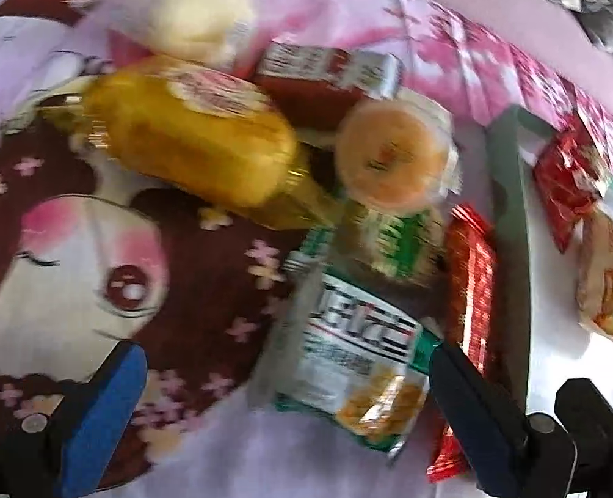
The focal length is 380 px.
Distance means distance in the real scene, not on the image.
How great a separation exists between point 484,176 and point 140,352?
0.693 feet

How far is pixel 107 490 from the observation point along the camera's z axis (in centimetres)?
10.8

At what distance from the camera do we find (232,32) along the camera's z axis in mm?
150

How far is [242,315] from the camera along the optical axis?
14.7cm

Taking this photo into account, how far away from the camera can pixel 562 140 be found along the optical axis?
0.609ft

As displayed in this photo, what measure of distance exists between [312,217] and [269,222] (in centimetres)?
1.8

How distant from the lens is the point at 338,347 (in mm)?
128

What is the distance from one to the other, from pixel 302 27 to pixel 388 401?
0.215 metres

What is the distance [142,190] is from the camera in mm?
150

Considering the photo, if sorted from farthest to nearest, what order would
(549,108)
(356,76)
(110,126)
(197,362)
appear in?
(549,108), (356,76), (197,362), (110,126)

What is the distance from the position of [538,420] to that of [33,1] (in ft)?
1.023

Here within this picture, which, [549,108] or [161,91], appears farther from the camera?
[549,108]

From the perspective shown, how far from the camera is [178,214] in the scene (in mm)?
152

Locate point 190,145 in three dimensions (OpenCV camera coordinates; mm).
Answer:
(-40, -35, 121)

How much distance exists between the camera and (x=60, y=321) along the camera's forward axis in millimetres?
123

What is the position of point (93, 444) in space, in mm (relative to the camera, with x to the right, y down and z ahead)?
(-49, 46, 69)

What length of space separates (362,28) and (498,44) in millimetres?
163

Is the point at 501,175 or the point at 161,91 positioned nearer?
the point at 161,91

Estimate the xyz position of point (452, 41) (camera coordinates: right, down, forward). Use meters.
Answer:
(0.123, -0.170, 0.260)

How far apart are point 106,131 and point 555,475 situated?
0.164 meters

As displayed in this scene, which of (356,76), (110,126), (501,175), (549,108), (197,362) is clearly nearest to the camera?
(110,126)

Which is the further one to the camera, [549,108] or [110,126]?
[549,108]

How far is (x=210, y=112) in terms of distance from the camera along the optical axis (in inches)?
4.84
